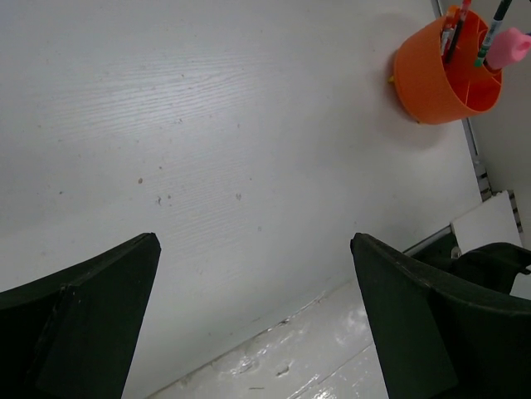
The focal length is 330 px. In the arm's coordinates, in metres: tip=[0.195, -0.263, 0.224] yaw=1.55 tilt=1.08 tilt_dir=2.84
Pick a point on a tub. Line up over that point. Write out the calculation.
Tub: at (431, 80)
Where the gripper would land: (169, 241)
Gap right in the image ≈ 0.324 m
Gap up in the image ≈ 0.216 m
Image right, in the arm's axes = (cos(yaw), sin(yaw)) = (cos(1.55), sin(1.55)) = (0.021, 1.000)
Image up, in the arm's axes = (-sin(yaw), cos(yaw)) = (-1.000, 0.021)
Move = gap right × image right + gap up × image up = 0.324 × (0.021, 1.000) + 0.216 × (-1.000, 0.021) = (-0.209, 0.329) m
Target = tip + move = (0.195, -0.263) + (-0.209, 0.329) = (-0.014, 0.066) m
Length of the move = √((-0.209)² + 0.329²) = 0.390 m
Lined up to begin with (within 0.02 m)? 0.390 ≥ 0.02, so no
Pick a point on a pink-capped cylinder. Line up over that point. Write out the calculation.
Pink-capped cylinder: at (512, 45)
Where the gripper would land: (169, 241)
Gap right in the image ≈ 0.372 m
Gap up in the image ≈ 0.237 m
Image right, in the arm's axes = (cos(yaw), sin(yaw)) = (cos(1.55), sin(1.55)) = (0.021, 1.000)
Image up, in the arm's axes = (-sin(yaw), cos(yaw)) = (-1.000, 0.021)
Move = gap right × image right + gap up × image up = 0.372 × (0.021, 1.000) + 0.237 × (-1.000, 0.021) = (-0.229, 0.377) m
Target = tip + move = (0.195, -0.263) + (-0.229, 0.377) = (-0.034, 0.114) m
Length of the move = √((-0.229)² + 0.377²) = 0.441 m
Lined up to begin with (within 0.02 m)? 0.441 ≥ 0.02, so no
